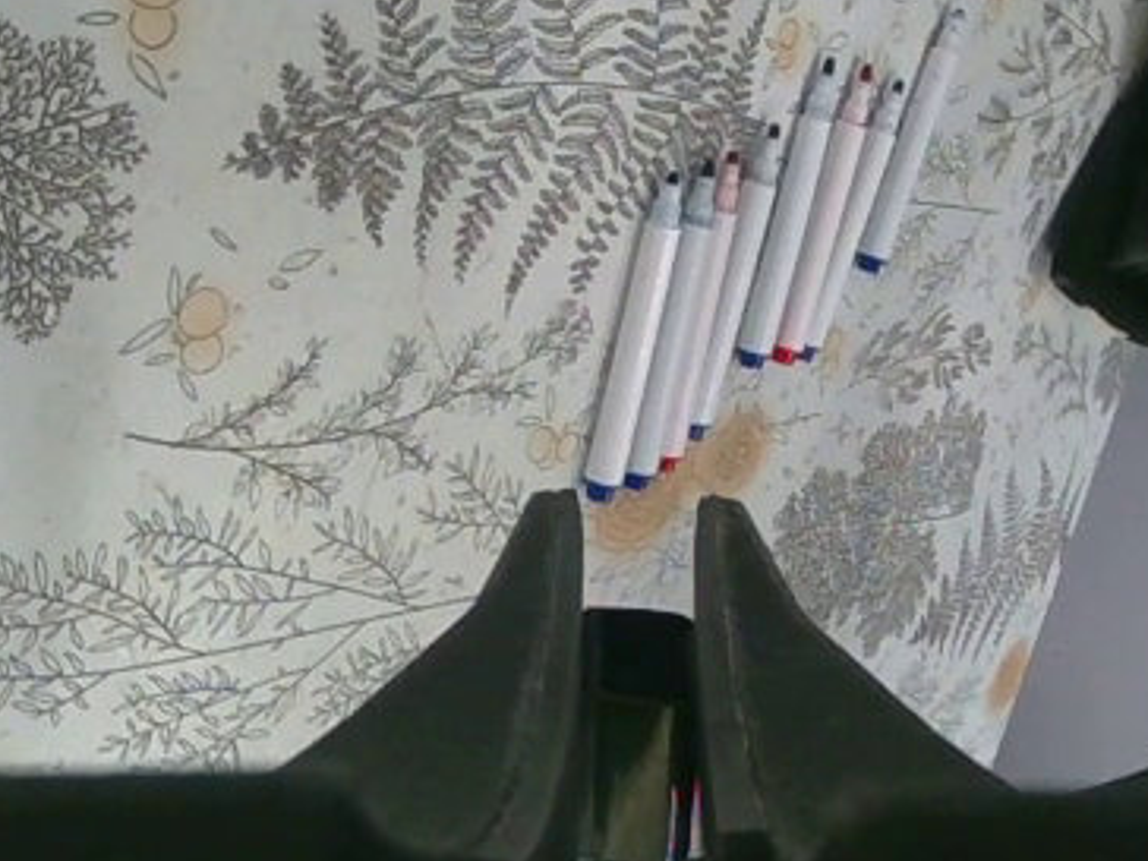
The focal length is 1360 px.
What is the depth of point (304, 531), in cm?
28.0
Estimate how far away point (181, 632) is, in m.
0.264
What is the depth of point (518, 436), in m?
0.325
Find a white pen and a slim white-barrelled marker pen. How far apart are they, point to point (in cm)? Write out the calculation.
White pen: pixel (641, 304), depth ≈ 33.8 cm
Slim white-barrelled marker pen: pixel (818, 102), depth ≈ 37.3 cm
Gap in the image plane ≈ 7.4 cm
Depth gap = 37.3 - 33.8 = 3.5 cm
Straight-line distance = sqrt(gap in the image plane^2 + depth gap^2) = sqrt(7.4^2 + 3.5^2) = 8.2 cm
